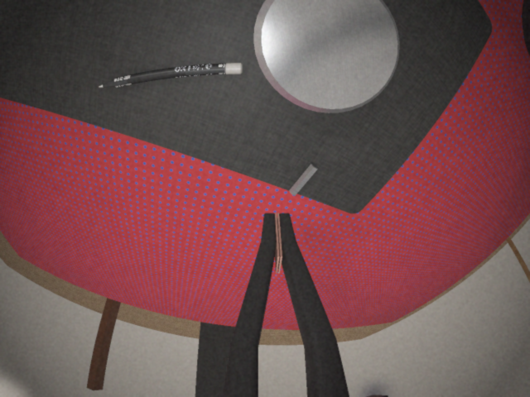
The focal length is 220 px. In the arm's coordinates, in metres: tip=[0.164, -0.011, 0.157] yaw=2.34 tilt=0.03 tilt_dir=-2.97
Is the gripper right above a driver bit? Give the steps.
Driver bit: at (303, 179)
Spot straight below the gripper: (271, 168)
Gap right in the image ≈ 0.028 m
Gap up in the image ≈ -0.006 m
Image right, in the arm's axes = (cos(yaw), sin(yaw)) = (cos(2.34), sin(2.34)) = (-0.696, 0.718)
Image up, in the arm's axes = (-sin(yaw), cos(yaw)) = (-0.718, -0.696)
Move = gap right * image right + gap up * image up = 0.028 * (-0.696, 0.718) + (-0.006) * (-0.718, -0.696) = (-0.015, 0.024) m
Target = tip + move = (0.164, -0.011) + (-0.015, 0.024) = (0.149, 0.013) m
Length of the move = sqrt((-0.015)^2 + 0.024^2) = 0.028 m
Lined up (within 0.02 m)? 0.028 >= 0.02, so no
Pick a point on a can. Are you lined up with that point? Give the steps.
Can: at (327, 50)
Spot straight below the gripper: (271, 168)
Gap right in the image ≈ 0.025 m
Gap up in the image ≈ 0.099 m
Image right, in the arm's axes = (cos(yaw), sin(yaw)) = (cos(2.34), sin(2.34)) = (-0.696, 0.718)
Image up, in the arm's axes = (-sin(yaw), cos(yaw)) = (-0.718, -0.696)
Move = gap right * image right + gap up * image up = 0.025 * (-0.696, 0.718) + 0.099 * (-0.718, -0.696) = (-0.088, -0.051) m
Target = tip + move = (0.164, -0.011) + (-0.088, -0.051) = (0.076, -0.062) m
Length of the move = sqrt((-0.088)^2 + (-0.051)^2) = 0.102 m
Lined up (within 0.02 m)? 0.102 >= 0.02, so no
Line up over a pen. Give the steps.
Pen: at (176, 74)
Spot straight below the gripper: (271, 168)
Gap right in the image ≈ -0.065 m
Gap up in the image ≈ 0.084 m
Image right, in the arm's axes = (cos(yaw), sin(yaw)) = (cos(2.34), sin(2.34)) = (-0.696, 0.718)
Image up, in the arm's axes = (-sin(yaw), cos(yaw)) = (-0.718, -0.696)
Move = gap right * image right + gap up * image up = -0.065 * (-0.696, 0.718) + 0.084 * (-0.718, -0.696) = (-0.015, -0.105) m
Target = tip + move = (0.164, -0.011) + (-0.015, -0.105) = (0.149, -0.116) m
Length of the move = sqrt((-0.015)^2 + (-0.105)^2) = 0.106 m
Lined up before moving (within 0.02 m)? 0.106 >= 0.02, so no
